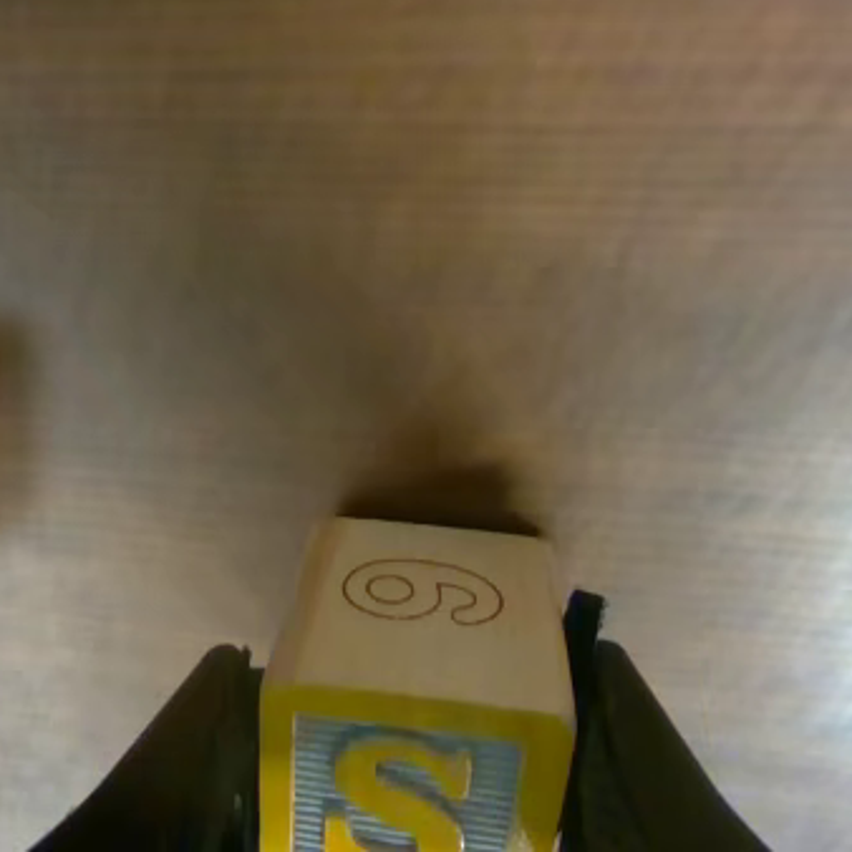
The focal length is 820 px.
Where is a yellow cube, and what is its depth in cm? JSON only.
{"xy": [417, 727], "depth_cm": 7.4}
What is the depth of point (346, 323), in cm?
9.9
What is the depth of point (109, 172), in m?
0.10
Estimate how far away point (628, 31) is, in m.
0.08
